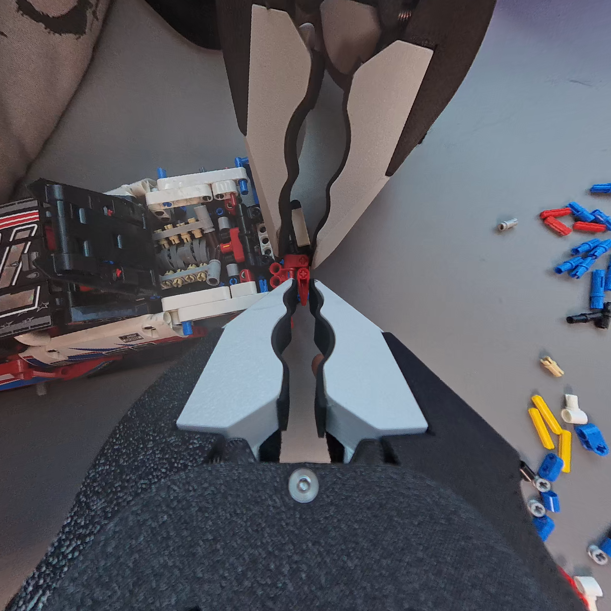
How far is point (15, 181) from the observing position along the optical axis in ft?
0.738

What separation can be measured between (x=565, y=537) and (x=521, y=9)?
1.131ft

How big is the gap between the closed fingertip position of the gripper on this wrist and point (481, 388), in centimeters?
13.1

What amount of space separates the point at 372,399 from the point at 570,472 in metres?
0.177

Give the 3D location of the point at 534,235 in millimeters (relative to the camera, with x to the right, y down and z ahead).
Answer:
(148, -45, 166)

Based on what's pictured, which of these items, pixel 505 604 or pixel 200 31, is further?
pixel 200 31

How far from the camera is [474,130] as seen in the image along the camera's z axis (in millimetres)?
177

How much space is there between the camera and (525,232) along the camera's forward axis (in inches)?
6.59

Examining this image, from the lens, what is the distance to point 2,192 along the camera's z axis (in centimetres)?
22.2

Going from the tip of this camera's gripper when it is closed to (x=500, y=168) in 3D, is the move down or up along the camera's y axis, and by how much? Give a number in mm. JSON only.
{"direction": "up", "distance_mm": 78}

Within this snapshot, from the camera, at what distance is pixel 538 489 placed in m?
0.150

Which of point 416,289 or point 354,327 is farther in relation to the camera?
point 416,289

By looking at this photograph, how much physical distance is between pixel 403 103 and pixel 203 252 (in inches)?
5.08

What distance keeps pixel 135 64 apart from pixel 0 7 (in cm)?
7.6

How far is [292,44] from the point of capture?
9.5 cm

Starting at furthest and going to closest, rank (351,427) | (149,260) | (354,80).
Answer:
(149,260)
(354,80)
(351,427)

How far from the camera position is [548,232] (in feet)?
0.542

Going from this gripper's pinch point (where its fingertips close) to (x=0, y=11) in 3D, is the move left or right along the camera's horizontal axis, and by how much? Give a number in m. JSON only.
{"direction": "left", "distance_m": 0.202}

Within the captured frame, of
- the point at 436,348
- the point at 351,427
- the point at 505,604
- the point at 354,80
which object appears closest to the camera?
the point at 505,604

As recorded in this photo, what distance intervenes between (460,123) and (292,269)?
6.25 inches

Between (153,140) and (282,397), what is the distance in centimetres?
24.6

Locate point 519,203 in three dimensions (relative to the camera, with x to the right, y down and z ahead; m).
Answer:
(0.141, -0.068, 0.169)

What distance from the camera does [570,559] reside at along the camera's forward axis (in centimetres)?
14.8

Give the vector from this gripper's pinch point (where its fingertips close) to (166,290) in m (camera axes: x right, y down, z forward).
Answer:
(-0.090, 0.005, 0.012)

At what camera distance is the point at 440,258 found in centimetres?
17.3

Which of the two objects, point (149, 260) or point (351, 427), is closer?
point (351, 427)

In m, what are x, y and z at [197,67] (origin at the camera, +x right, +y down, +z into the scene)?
(-0.090, -0.197, 0.213)
